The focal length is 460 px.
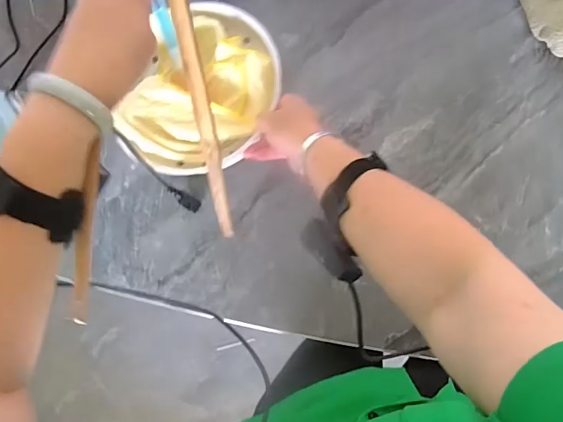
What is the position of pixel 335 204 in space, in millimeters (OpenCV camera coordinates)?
(48, -6, 410)

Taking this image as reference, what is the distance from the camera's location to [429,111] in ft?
1.932

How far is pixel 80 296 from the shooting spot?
0.295 meters

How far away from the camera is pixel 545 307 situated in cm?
24.3

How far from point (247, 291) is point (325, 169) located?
263mm

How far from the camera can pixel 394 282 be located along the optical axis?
352mm

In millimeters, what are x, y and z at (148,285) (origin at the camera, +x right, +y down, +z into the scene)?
(-198, 107, 654)

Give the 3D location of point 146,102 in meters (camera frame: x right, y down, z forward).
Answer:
(-0.171, -0.140, 0.557)

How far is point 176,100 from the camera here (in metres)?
0.557

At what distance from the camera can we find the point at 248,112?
585 millimetres

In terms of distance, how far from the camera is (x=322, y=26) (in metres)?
0.613

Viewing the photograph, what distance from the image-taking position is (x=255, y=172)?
0.629m

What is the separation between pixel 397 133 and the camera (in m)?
0.597
